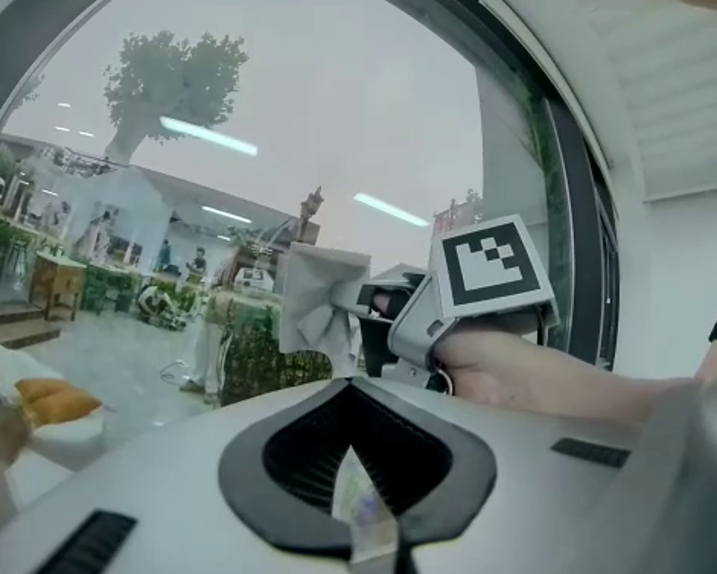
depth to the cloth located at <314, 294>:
22.5 cm
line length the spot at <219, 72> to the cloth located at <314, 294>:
87.8 cm
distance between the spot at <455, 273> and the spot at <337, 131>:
71.4 cm
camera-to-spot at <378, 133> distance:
70.1 cm
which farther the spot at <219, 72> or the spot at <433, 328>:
the spot at <219, 72>
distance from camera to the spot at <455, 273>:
14.3 cm
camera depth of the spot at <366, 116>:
67.9 cm
